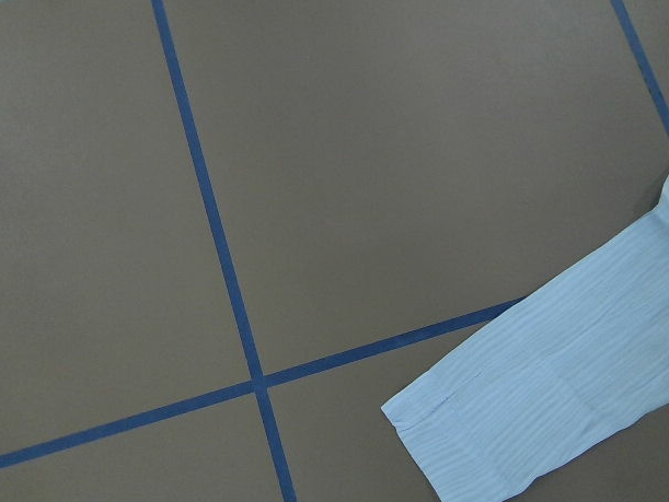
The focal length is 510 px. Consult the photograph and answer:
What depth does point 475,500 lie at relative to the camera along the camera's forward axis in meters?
0.390

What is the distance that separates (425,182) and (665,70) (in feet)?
0.782

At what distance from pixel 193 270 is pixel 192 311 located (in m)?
0.034

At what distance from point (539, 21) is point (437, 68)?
0.340 feet

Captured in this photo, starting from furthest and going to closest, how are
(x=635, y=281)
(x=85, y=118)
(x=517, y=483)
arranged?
(x=85, y=118), (x=635, y=281), (x=517, y=483)

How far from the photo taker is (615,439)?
399 mm

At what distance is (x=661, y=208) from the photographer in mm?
423

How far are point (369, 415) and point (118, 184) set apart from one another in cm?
28.7

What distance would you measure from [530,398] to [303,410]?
7.11 inches

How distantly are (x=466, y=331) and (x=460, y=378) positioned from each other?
0.125ft

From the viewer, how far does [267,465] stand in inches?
15.74

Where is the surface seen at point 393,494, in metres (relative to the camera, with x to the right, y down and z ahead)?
(0.046, 0.191, 0.395)

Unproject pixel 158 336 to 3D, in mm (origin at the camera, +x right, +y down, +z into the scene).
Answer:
(-145, 70, 418)

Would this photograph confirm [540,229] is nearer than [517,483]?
No

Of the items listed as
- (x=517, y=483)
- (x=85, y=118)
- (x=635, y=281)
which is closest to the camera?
(x=517, y=483)

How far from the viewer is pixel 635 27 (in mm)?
457

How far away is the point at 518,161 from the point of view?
43.8 cm

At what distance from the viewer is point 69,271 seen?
1.404ft

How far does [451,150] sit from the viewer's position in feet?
1.446

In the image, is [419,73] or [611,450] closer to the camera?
[611,450]

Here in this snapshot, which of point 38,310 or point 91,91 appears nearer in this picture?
point 38,310

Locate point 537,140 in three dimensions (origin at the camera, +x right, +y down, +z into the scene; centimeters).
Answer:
(17.5, -9.6, 44.1)

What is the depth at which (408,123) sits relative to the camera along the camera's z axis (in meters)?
0.445
